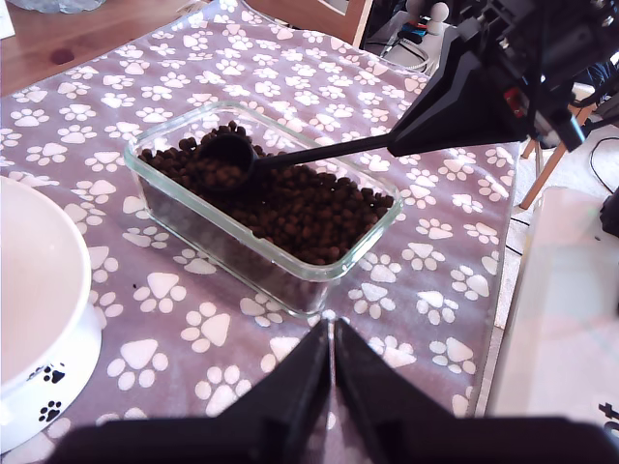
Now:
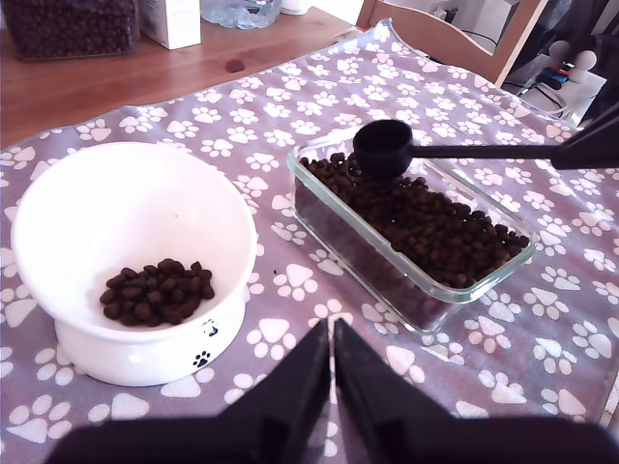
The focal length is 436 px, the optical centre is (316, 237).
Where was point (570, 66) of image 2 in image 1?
[426, 19]
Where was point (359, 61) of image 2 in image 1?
[208, 35]
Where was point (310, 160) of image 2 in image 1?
[154, 152]
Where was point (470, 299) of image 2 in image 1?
[343, 271]
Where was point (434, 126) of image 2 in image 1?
[296, 95]
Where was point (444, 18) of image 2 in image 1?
out of view
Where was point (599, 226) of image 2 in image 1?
[463, 171]
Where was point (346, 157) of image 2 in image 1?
[198, 141]
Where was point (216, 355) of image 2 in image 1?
[70, 400]
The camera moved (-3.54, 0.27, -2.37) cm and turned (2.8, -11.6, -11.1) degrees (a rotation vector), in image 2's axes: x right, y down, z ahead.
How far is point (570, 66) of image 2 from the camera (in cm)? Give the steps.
Same point in image 1: (426, 19)
Lens distortion: small
Corrected for the turn = (426, 19) rotated by (-2.8, 11.6, 11.1) degrees = (564, 63)
Shift in x = 564 - 570 = -6 px, too small to triangulate
Estimated depth: about 187.8 cm
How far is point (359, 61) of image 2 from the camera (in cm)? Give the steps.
Same point in image 1: (208, 35)
Lens distortion: small
Corrected for the turn = (208, 35) rotated by (-2.8, 11.6, 11.1) degrees = (336, 56)
Shift in x = 336 - 359 = -23 px
Pixels from centre = 336 - 316 = 20 px
Depth = (focal length * move right - pixels from centre * move ahead) / shift = (436 * (-3.54) - 20 * (-2.37)) / (-23) = (-1543.44 - (-47.4)) / (-23) = -1496.04 / (-23) = 65.0 cm
